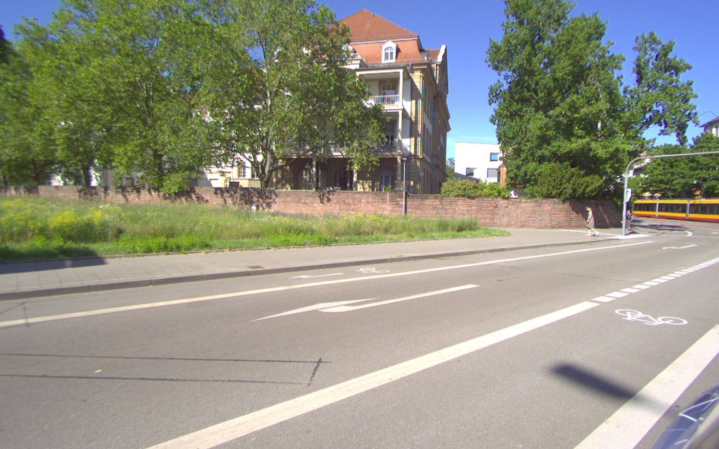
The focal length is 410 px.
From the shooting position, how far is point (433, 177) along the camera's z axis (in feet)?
172

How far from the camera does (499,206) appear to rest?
30.3 metres

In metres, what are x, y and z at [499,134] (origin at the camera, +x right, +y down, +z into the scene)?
(13.71, -8.47, 39.83)

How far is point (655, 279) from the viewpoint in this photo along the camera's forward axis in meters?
9.45

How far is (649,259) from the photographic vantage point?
13378 millimetres

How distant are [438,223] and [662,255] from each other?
31.0 feet

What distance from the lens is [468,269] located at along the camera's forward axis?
10682mm

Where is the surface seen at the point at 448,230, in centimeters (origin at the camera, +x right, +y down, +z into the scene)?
(461, 28, 2110)

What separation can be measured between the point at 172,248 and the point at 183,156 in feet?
83.5

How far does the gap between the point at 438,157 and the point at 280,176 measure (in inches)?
807

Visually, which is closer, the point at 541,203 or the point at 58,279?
the point at 58,279

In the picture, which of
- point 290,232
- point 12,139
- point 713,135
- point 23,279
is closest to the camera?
point 23,279

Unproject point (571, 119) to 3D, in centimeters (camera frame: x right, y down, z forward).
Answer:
(1727, -821, 3287)

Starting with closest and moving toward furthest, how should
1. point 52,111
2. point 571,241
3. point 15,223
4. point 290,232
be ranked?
point 15,223
point 290,232
point 571,241
point 52,111

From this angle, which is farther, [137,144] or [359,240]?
[137,144]

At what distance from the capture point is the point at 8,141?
3520cm

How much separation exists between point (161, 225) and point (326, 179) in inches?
1257

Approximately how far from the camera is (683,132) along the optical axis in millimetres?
30056

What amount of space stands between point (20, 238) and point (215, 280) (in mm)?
5866

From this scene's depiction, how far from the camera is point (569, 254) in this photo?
1463 cm

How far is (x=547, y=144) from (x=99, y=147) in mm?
38375

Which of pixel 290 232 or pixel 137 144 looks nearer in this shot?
pixel 290 232

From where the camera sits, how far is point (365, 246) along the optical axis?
14.4 m
